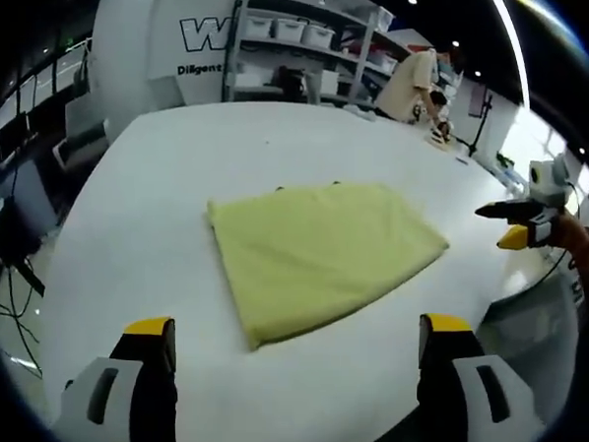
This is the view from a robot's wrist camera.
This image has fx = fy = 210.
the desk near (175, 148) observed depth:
44 centimeters
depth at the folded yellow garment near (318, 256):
26 centimeters
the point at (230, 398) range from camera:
12 centimeters
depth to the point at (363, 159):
54 centimeters
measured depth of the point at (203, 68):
180 centimeters
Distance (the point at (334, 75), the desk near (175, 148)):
239 centimeters
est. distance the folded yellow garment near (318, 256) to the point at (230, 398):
19 centimeters
